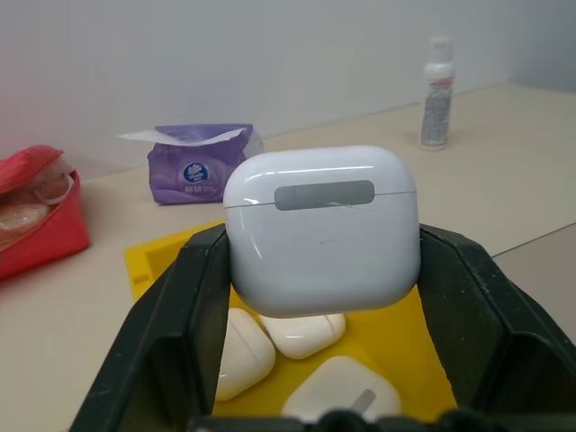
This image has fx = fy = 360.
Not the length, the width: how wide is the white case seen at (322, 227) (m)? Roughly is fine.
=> Probably around 0.05 m.
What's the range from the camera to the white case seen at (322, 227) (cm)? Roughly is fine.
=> Roughly 9 cm.
